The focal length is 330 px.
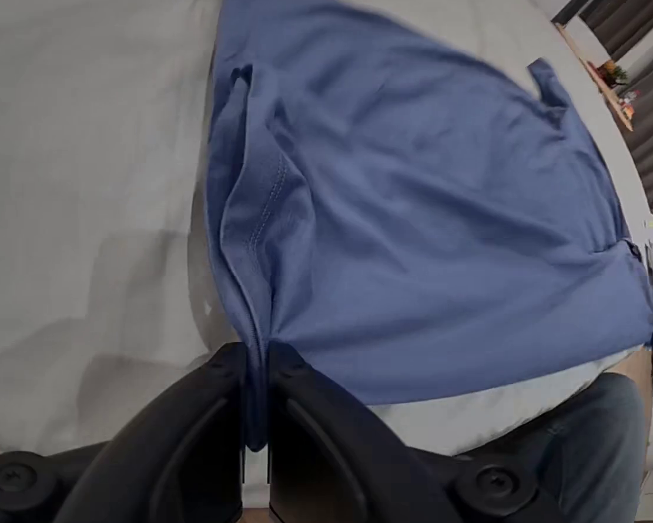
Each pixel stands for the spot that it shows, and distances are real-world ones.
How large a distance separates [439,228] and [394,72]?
0.421ft

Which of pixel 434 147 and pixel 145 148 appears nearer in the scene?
pixel 145 148

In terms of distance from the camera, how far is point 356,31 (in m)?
0.23

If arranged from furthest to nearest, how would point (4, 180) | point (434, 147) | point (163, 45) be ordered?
point (434, 147) > point (163, 45) > point (4, 180)

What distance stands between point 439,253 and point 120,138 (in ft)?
0.68

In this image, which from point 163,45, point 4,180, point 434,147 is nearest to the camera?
point 4,180

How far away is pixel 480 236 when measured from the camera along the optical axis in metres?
0.23

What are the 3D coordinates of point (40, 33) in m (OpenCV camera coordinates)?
(-0.189, -0.149, 0.129)

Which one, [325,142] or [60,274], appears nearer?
[60,274]

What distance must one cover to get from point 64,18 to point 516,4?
1079mm

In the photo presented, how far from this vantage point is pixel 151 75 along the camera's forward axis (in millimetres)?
163

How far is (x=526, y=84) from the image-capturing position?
0.41 meters

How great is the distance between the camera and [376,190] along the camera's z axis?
20.4 cm

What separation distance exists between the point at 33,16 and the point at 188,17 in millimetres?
124

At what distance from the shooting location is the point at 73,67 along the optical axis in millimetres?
138

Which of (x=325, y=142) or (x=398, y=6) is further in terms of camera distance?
(x=398, y=6)

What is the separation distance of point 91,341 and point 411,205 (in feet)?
0.66

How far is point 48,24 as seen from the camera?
0.433ft

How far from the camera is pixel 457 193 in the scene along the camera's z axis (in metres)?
0.22

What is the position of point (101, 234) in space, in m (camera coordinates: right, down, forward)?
(-0.112, -0.010, 0.142)

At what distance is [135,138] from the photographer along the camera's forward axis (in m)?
0.15

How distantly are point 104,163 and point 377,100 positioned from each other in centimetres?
18.6

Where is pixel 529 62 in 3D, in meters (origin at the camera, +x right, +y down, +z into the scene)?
(0.396, -0.334, 0.474)
